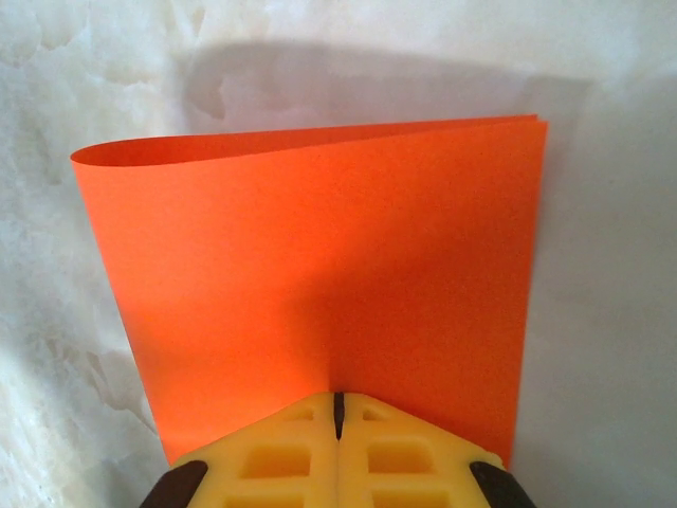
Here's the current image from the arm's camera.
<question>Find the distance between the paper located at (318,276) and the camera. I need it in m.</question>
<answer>~0.084 metres.</answer>
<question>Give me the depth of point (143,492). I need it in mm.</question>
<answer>~159 millimetres.</answer>
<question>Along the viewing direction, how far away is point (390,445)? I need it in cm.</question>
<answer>~7.1 centimetres.</answer>
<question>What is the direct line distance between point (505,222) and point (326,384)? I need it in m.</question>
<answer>~0.052 metres.</answer>
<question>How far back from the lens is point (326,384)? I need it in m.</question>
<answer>~0.092 metres.</answer>
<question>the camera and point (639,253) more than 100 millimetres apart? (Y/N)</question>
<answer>N.</answer>
